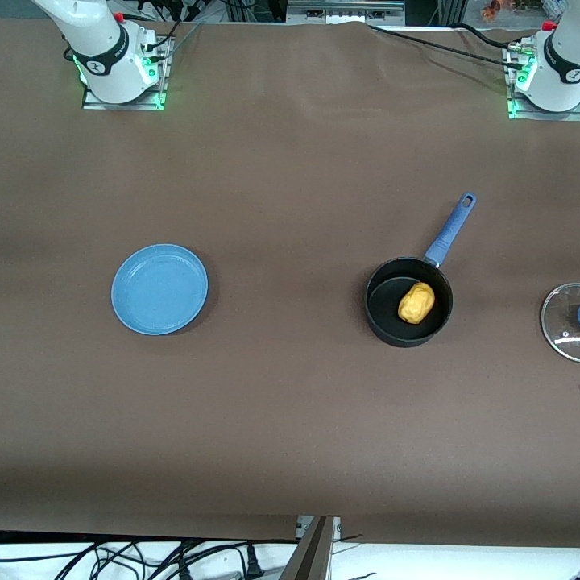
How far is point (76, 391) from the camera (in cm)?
103.9
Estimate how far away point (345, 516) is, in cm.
96.1
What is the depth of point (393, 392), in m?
1.04
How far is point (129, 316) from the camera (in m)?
1.08
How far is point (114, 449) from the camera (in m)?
1.01
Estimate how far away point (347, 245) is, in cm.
114.3
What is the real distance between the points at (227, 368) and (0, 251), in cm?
56.8
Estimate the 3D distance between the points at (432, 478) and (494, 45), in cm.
103.8
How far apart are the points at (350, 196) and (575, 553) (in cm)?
82.9
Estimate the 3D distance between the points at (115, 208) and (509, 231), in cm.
87.3
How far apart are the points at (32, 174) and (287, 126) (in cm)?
59.2
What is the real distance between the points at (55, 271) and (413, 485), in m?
0.86
